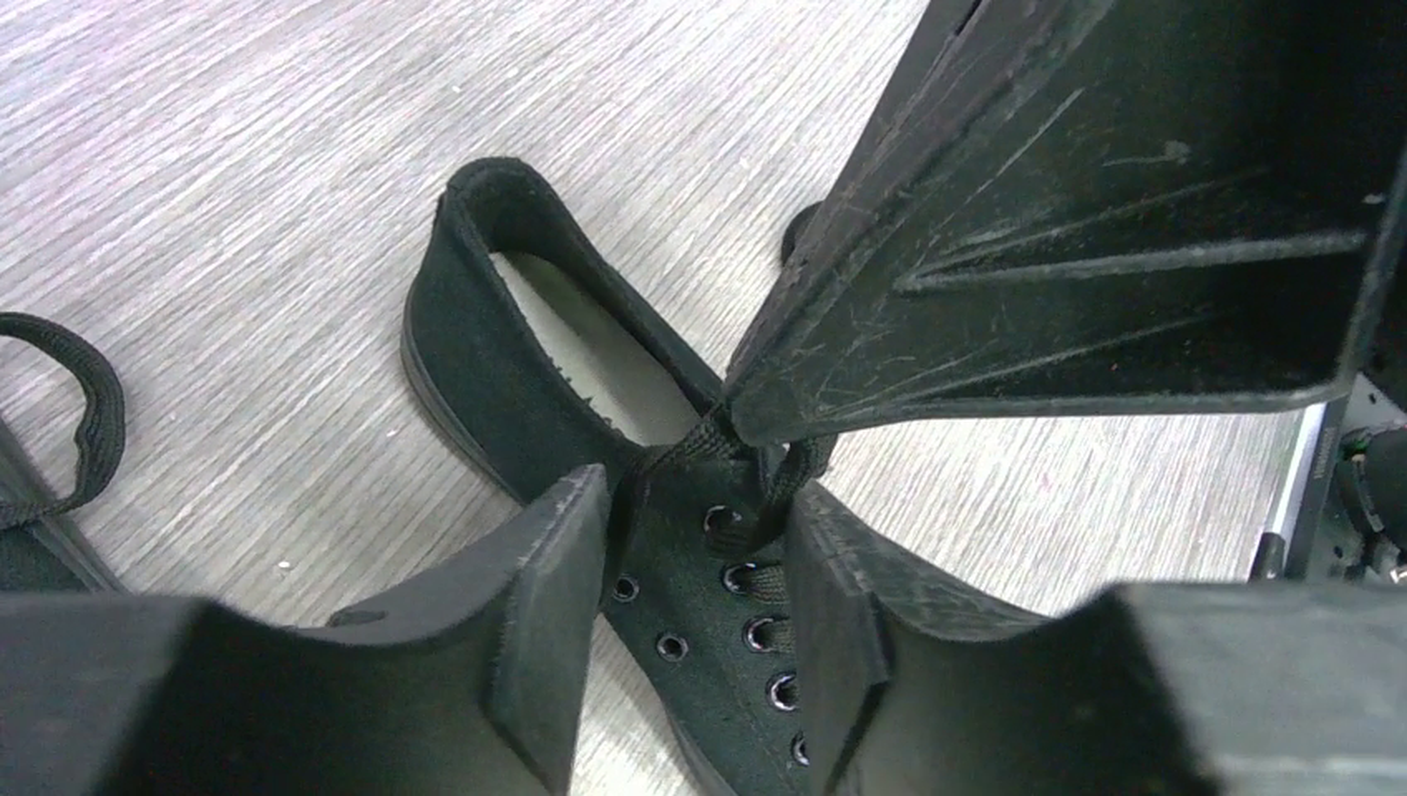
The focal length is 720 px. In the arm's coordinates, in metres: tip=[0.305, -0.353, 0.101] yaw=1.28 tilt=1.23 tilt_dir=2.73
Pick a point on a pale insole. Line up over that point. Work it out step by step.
Pale insole: pixel (608, 365)
Going straight down, the gripper lands at: (688, 488)
Gap right in the picture ≈ -0.005 m
Gap up in the picture ≈ 0.050 m
Picture right, in the arm's axes = (cos(yaw), sin(yaw)) = (cos(1.28), sin(1.28)) = (0.287, 0.958)
Picture up, in the arm's axes = (-sin(yaw), cos(yaw)) = (-0.958, 0.287)
Move = gap right × picture right + gap up × picture up = -0.005 × (0.287, 0.958) + 0.050 × (-0.958, 0.287) = (-0.049, 0.010) m
Goal = tip + move = (0.305, -0.353) + (-0.049, 0.010) = (0.256, -0.343) m
Length of the move = √((-0.049)² + 0.010²) = 0.050 m
Lined up before moving (within 0.02 m)? 0.050 ≥ 0.02, so no
